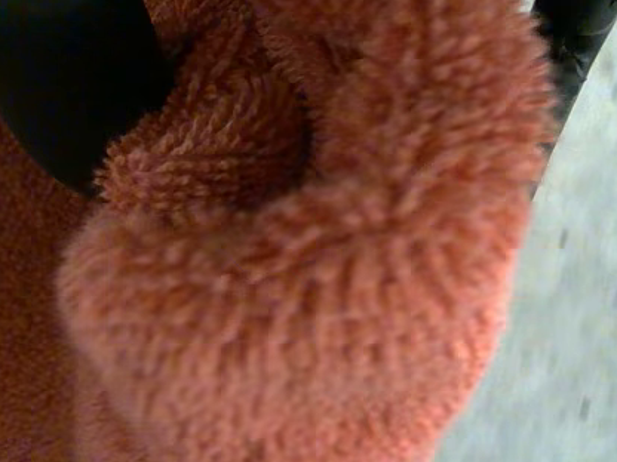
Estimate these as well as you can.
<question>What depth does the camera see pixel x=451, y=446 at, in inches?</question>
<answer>17.4</answer>
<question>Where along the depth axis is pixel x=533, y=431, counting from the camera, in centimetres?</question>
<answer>44.5</answer>
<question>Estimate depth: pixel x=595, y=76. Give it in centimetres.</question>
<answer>50.5</answer>
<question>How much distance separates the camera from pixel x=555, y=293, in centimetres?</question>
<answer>46.6</answer>
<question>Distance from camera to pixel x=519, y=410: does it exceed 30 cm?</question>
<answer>Yes</answer>
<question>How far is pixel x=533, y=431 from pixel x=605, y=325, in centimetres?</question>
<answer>10.3</answer>
